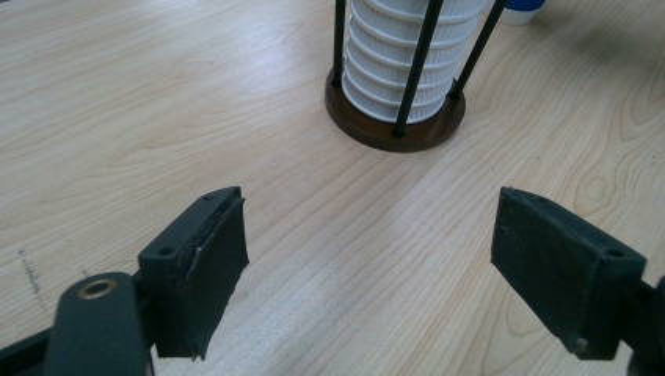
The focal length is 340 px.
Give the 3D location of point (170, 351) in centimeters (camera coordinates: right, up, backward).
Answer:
(-3.3, -3.3, -6.8)

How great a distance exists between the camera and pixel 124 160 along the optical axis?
0.218m

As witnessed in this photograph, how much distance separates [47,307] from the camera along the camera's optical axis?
166 mm

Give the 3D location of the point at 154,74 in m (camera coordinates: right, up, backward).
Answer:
(-0.141, 0.090, -0.266)

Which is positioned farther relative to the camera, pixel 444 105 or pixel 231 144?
pixel 444 105

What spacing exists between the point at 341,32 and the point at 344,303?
0.552ft

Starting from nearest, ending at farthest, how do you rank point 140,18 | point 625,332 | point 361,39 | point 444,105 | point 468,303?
point 625,332 < point 468,303 < point 361,39 < point 444,105 < point 140,18

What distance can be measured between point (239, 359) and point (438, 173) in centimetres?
16.5

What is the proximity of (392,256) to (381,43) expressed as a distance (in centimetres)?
12.3

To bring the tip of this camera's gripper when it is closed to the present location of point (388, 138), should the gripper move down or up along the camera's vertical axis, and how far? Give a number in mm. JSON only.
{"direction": "up", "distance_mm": 41}

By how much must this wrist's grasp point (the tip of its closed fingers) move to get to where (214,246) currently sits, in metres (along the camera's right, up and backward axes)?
(-0.036, -0.006, 0.038)

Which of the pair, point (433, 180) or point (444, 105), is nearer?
point (433, 180)

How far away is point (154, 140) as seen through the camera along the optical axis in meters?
0.229

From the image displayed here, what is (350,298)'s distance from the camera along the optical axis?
0.180 meters

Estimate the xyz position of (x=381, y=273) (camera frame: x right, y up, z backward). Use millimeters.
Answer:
(27, -47, -189)

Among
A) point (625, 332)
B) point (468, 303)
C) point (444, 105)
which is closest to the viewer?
point (625, 332)

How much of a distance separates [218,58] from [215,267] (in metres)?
0.251

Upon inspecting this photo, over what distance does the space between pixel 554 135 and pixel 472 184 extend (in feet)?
0.302

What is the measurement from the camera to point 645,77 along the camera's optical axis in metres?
0.315

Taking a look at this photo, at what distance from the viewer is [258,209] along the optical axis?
8.12 inches

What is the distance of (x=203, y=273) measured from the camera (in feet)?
0.232

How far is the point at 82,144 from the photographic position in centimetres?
22.3

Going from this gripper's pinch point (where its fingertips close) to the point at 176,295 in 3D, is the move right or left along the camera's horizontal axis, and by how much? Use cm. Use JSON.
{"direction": "left", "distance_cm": 3.9}

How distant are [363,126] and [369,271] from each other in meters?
0.102

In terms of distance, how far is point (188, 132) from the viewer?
23.6cm

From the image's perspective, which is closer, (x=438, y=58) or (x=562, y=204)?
(x=438, y=58)

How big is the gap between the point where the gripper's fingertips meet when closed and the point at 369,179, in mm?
113
